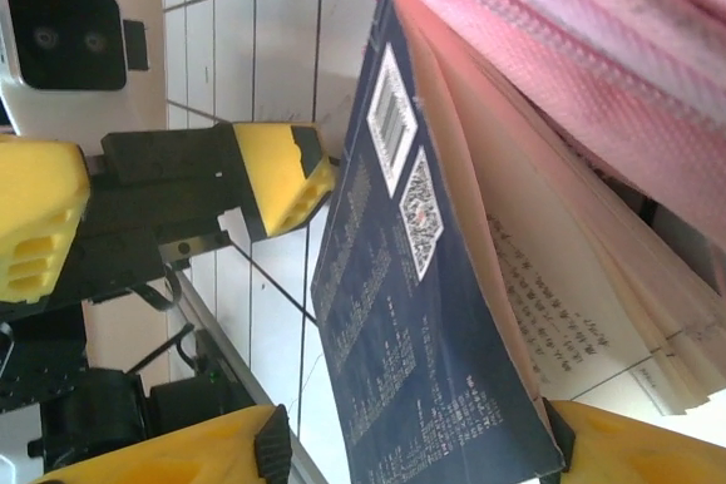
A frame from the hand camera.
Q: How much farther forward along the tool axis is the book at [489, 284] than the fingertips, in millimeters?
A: 21
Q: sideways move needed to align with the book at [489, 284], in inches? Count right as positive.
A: +0.6
